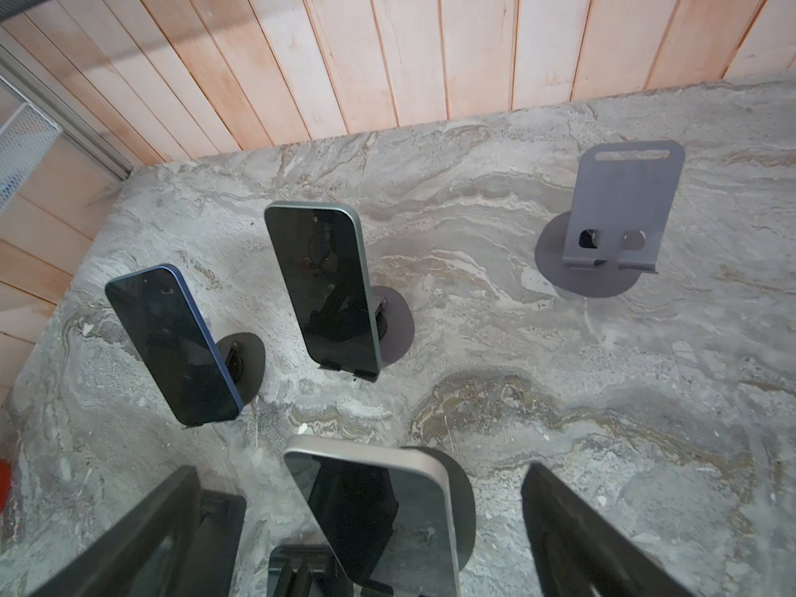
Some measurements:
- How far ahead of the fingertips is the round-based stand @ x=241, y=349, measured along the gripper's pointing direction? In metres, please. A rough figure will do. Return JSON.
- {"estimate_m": 0.25}
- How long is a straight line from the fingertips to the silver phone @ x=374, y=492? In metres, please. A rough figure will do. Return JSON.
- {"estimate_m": 0.05}
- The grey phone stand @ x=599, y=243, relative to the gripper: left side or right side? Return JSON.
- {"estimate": "right"}
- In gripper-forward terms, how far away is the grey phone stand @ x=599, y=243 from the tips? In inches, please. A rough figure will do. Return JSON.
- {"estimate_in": 7}
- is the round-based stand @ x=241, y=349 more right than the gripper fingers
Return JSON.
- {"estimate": false}
